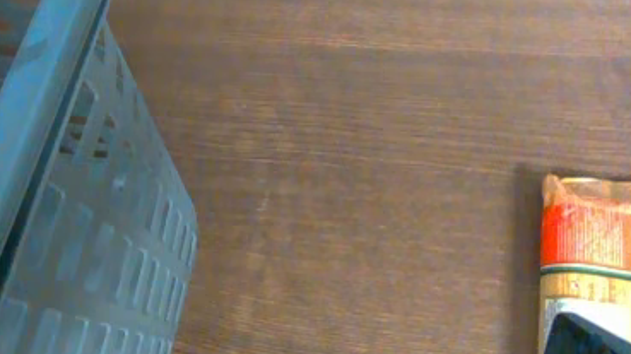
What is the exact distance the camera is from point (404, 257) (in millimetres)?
396

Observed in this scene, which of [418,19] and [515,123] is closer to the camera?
[515,123]

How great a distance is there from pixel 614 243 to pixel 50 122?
0.33m

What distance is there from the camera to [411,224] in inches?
15.90

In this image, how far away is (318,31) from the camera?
0.47 m

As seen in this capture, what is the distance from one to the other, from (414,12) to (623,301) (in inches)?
10.47

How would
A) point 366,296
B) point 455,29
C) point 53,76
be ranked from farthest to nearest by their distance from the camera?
point 455,29
point 366,296
point 53,76

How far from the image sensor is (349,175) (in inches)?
16.61

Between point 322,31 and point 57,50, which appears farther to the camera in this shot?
point 322,31

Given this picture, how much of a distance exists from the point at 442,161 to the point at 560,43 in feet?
0.45

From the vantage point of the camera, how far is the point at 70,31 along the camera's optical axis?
135 millimetres

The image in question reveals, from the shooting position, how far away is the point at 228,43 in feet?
1.56

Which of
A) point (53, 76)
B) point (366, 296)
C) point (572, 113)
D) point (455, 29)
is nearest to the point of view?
point (53, 76)

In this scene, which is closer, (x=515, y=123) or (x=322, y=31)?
(x=515, y=123)

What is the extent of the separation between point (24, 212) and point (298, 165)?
309 mm

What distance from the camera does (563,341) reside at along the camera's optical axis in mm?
93

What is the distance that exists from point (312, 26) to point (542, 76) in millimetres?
189

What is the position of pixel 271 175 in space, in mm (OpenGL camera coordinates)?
(-35, 2, -428)

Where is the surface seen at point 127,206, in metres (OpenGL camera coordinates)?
(-0.085, -0.013, -0.245)

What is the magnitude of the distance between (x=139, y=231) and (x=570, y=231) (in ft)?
0.86

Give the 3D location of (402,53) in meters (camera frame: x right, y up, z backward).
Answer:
(0.070, 0.101, -0.456)

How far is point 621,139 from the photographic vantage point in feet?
1.35

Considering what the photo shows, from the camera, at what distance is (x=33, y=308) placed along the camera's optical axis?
0.17m
